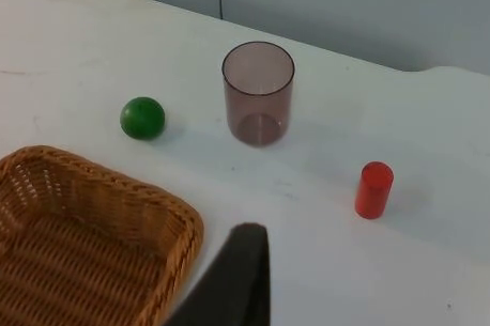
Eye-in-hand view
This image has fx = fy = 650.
Determine whether the red cylinder is narrower than 58 millimeters.
Options: Yes | No
Yes
Find the true width of the green ball.
Options: 23 millimeters | 44 millimeters | 12 millimeters
44 millimeters
How far is the green ball from me, looking through this camera?
Options: 654 millimeters | 306 millimeters | 1395 millimeters
654 millimeters
